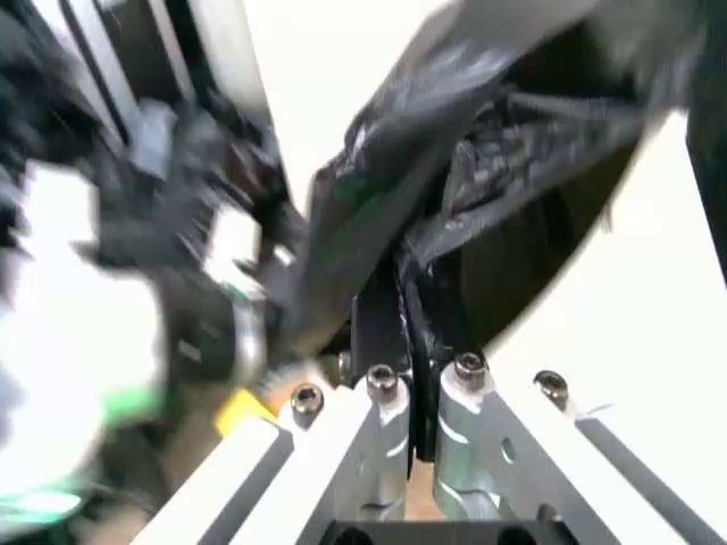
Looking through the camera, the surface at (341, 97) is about 0.55 m away.
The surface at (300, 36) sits 0.55 m from the camera.
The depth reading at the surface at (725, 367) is 0.40 m.
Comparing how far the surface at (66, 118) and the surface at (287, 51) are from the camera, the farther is the surface at (66, 118).
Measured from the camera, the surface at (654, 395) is 0.47 m away.
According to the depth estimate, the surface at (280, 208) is 0.75 m from the camera.
